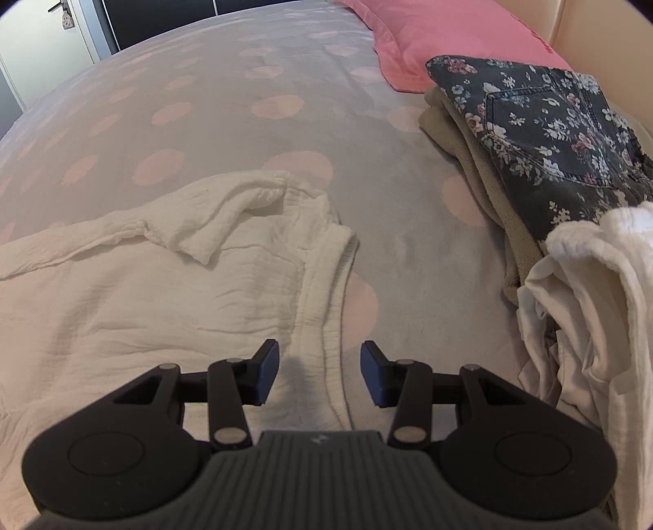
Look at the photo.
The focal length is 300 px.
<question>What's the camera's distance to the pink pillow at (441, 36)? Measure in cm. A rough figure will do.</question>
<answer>38</answer>
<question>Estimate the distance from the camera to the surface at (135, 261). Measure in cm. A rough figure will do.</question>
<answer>25</answer>
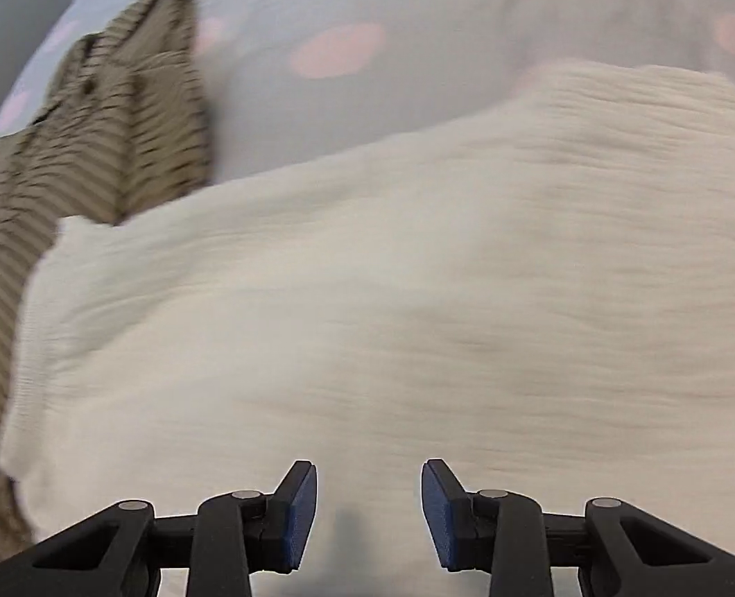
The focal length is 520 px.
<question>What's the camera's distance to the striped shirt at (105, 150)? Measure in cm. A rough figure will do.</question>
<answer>35</answer>
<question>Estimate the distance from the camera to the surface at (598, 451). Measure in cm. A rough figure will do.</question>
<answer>21</answer>
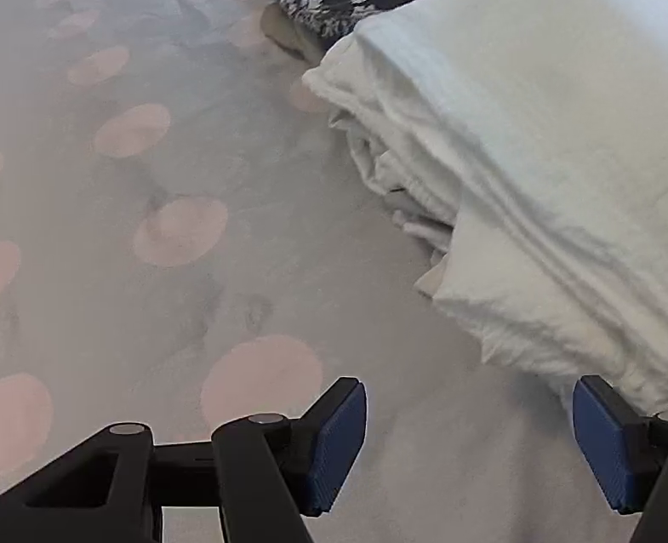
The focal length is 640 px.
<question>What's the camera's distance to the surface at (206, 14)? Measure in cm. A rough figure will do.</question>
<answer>64</answer>
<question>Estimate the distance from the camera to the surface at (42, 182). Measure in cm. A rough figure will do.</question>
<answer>50</answer>
